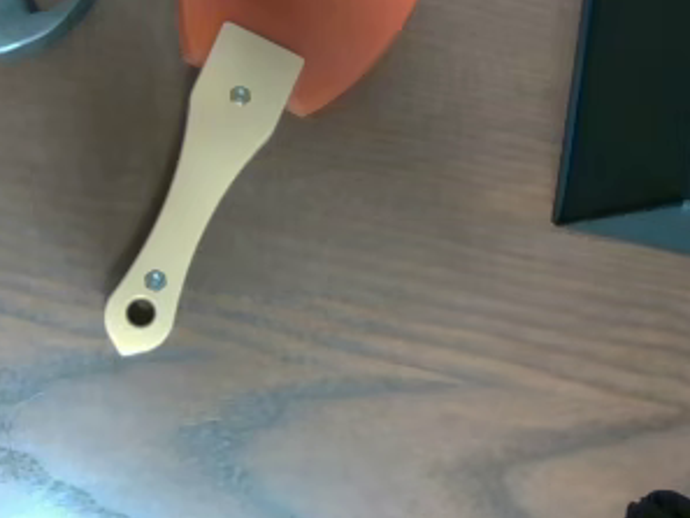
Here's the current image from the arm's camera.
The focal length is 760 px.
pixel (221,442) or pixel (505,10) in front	Pixel (221,442).
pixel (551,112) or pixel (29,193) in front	Pixel (29,193).
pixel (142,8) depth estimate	28.6 cm.
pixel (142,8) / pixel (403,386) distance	18.0 cm.
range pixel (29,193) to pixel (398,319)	15.0 cm.
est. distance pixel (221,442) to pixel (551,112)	19.2 cm.
